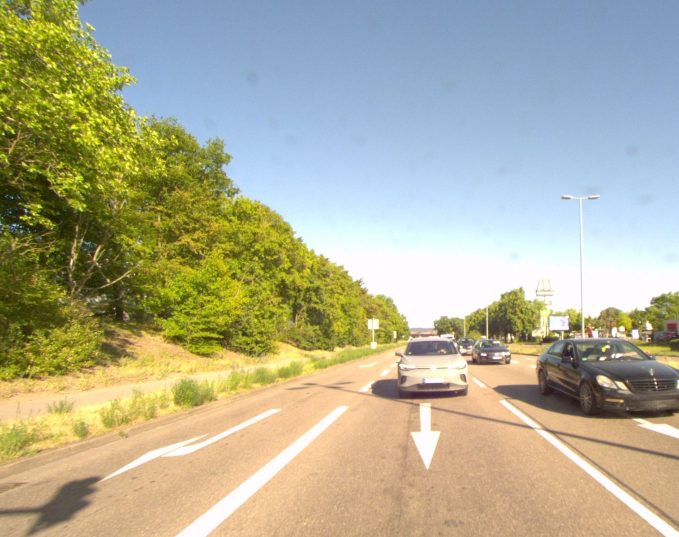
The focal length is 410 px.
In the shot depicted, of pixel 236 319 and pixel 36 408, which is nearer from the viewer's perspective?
pixel 36 408

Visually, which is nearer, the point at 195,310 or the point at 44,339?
the point at 44,339

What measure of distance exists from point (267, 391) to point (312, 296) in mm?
24654

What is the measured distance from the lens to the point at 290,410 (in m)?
10.2

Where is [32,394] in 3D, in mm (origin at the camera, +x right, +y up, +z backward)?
(-7695, -3372, -12007)

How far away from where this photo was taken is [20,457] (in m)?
6.37

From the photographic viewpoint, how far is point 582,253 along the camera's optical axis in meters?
23.4

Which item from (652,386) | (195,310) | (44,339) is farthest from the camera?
(195,310)

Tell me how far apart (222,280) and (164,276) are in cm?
275

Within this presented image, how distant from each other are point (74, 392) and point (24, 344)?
7.05 feet

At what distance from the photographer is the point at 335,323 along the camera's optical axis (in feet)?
145

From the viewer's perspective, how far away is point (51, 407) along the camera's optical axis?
1094cm

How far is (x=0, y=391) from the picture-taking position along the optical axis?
38.4 ft

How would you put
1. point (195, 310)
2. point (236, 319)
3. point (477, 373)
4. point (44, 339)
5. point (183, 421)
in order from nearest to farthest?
point (183, 421) → point (44, 339) → point (477, 373) → point (195, 310) → point (236, 319)

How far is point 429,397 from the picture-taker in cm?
1093

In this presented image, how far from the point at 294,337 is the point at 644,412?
3187 cm

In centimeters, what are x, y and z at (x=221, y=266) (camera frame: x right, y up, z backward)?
(-569, -6, -2306)

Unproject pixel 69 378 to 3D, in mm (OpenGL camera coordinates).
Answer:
(-7960, -3468, -14009)

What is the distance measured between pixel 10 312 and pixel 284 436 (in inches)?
369

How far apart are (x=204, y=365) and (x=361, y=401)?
10.4m

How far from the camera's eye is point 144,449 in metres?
7.32

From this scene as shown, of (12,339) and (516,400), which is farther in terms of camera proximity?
(12,339)

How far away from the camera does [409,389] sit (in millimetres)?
9744
